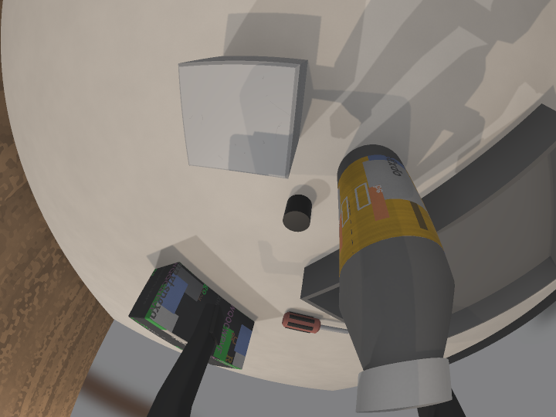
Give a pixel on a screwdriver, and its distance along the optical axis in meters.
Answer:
(306, 323), 0.262 meters

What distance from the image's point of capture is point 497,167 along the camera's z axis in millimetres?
95

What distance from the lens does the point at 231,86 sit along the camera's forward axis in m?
0.076

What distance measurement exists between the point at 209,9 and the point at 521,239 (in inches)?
12.58

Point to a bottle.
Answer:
(392,284)

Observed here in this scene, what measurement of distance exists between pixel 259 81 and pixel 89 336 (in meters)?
0.934

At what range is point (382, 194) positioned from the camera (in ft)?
0.292

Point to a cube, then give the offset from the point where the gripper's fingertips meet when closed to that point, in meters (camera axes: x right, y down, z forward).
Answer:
[242, 112], offset (-0.027, -0.091, -0.027)

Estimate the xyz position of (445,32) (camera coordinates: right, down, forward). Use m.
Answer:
(0.090, -0.095, 0.074)

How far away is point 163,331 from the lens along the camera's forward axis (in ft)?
0.694

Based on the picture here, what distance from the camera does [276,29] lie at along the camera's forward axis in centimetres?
9.6

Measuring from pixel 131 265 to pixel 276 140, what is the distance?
324mm

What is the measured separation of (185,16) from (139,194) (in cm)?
16.0

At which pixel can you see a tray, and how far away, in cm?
[488,235], 14.4 cm

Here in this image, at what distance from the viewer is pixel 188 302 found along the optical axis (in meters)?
0.240

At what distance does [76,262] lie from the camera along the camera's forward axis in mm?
393

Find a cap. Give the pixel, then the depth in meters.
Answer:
(297,213), 0.148 meters

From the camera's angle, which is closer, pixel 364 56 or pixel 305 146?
pixel 364 56

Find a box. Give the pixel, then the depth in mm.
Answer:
(181, 310), 228 mm

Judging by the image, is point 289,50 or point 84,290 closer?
point 289,50

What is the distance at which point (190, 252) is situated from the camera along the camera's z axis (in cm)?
23.3

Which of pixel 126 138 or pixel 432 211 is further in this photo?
pixel 126 138

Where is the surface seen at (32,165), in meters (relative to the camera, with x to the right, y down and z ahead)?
(-0.382, -0.067, 0.208)
